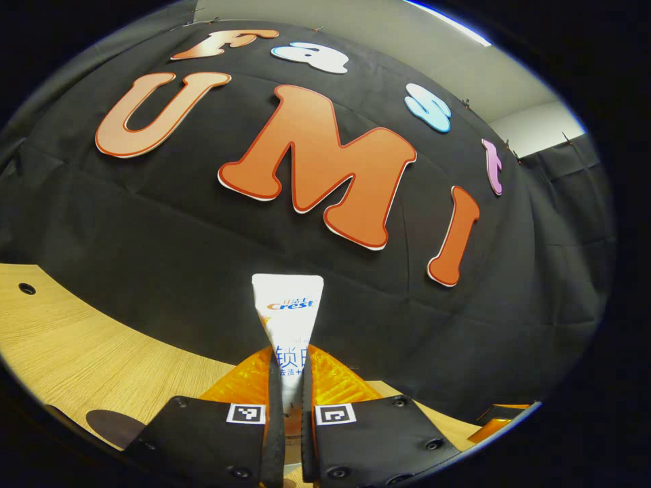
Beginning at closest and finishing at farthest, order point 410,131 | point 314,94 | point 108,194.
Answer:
point 108,194 → point 314,94 → point 410,131

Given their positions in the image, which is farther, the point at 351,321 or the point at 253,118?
the point at 351,321

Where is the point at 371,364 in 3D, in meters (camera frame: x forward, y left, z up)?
(0.522, -0.148, -0.383)

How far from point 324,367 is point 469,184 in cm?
79.5

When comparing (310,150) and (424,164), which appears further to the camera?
(424,164)

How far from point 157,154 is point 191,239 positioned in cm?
22.0

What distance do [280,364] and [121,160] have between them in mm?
515

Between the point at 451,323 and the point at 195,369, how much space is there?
71.8 cm

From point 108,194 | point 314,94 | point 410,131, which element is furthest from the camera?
point 410,131

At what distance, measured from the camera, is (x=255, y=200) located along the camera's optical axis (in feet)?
1.263

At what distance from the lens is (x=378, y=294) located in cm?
50.9

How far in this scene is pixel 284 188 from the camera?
400 mm

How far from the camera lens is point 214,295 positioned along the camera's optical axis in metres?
0.377

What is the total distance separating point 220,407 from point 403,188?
563mm

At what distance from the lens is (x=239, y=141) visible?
0.361m

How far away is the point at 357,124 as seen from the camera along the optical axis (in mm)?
451

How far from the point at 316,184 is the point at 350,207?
0.091 meters

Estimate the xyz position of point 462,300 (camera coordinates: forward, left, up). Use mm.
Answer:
(585, -458, -200)

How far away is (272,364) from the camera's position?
9.7cm

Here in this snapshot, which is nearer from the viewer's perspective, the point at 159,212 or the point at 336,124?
the point at 159,212

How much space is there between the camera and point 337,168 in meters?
0.433

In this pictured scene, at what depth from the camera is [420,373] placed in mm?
513

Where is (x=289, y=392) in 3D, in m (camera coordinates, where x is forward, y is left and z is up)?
(0.080, 0.013, -0.081)
